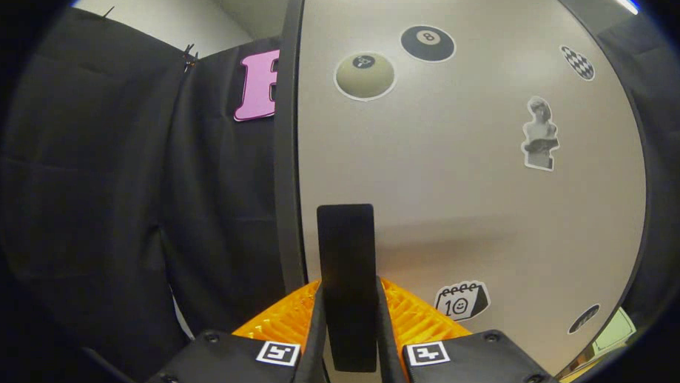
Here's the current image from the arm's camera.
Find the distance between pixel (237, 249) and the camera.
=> Around 68.4 centimeters.
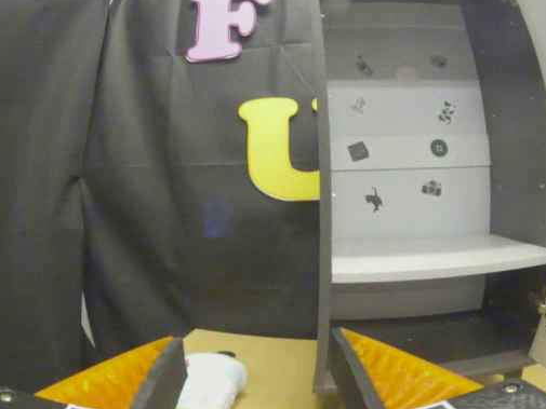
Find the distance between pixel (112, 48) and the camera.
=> Around 103.5 centimeters.
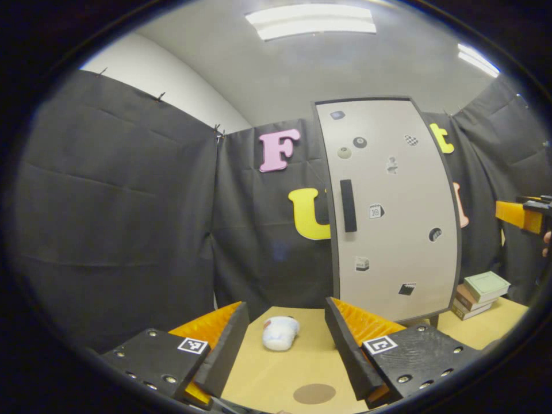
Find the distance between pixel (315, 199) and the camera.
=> Around 103.7 centimeters.
